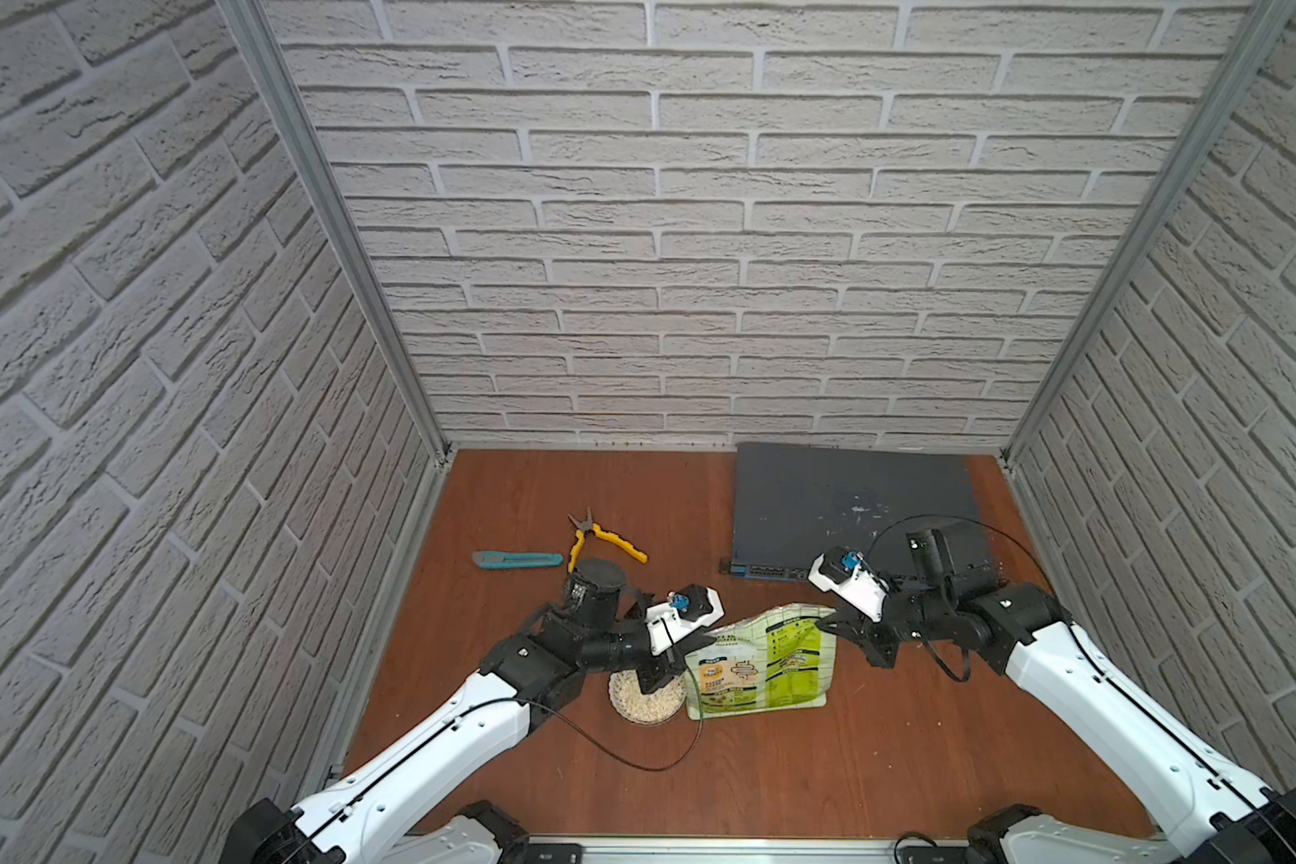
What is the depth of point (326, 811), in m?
0.429
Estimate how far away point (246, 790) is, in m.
0.748
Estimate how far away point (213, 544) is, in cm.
68.2
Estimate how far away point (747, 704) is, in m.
0.839
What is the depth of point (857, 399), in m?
1.171
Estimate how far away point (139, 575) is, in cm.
59.2
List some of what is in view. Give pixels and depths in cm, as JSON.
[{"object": "teal handled tool", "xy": [484, 560], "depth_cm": 104.7}]
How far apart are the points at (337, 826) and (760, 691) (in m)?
0.528
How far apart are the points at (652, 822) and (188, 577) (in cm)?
61.6
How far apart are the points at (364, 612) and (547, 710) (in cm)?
61.4
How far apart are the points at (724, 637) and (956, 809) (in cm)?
41.1
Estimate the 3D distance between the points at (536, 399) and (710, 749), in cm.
71.9
